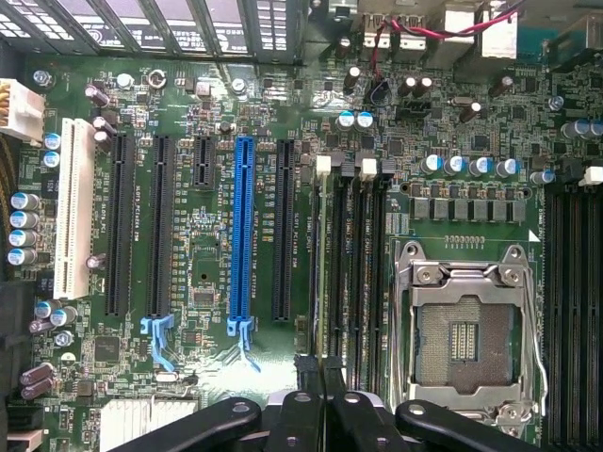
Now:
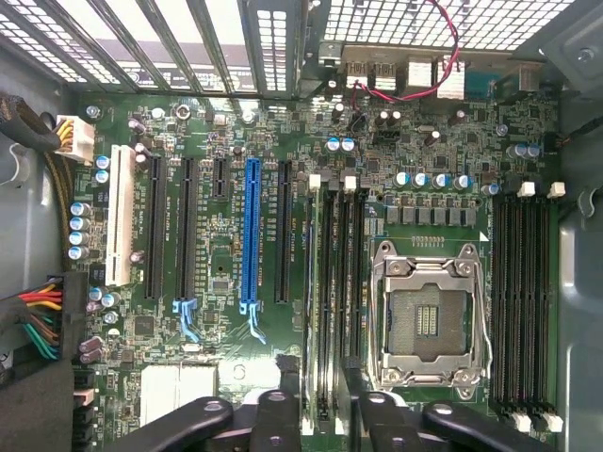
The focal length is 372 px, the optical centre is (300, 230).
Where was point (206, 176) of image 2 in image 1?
[186, 160]
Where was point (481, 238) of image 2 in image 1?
[531, 238]
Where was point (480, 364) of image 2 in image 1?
[529, 397]
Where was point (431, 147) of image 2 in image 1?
[468, 124]
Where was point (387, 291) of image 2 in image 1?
[415, 305]
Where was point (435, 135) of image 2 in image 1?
[476, 107]
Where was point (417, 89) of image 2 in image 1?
[456, 47]
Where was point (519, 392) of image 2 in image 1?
[581, 432]
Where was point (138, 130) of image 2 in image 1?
[99, 101]
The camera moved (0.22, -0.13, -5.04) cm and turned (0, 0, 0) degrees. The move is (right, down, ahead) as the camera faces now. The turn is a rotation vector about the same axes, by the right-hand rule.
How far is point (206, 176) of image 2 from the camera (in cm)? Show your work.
Same point in image 1: (186, 160)
Lens distortion: small
Without the rotation = (186, 160) rotated by (0, 0, 0) degrees = (186, 160)
Parallax in x = 186 - 206 = -20 px
Pixels from centre = 186 - 300 = -114 px
Depth = (focal length × move right - pixels from centre × move ahead) / parallax = (372 × 0.22 - (-114) × (-5.04)) / (-20) = (81.84 - 574.56) / (-20) = -492.72 / (-20) = 24.6 cm
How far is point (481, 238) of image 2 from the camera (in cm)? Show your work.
Same point in image 1: (531, 238)
Lens distortion: small
Without the rotation = (531, 238) rotated by (0, 0, 0) degrees = (531, 238)
Parallax in x = 531 - 481 = 50 px
Pixels from centre = 531 - 300 = 231 px
Depth = (focal length × move right - pixels from centre × move ahead) / parallax = (372 × 0.22 - 231 × (-5.04)) / 50 = (81.84 - (-1164.24)) / 50 = 1246.08 / 50 = 24.9 cm
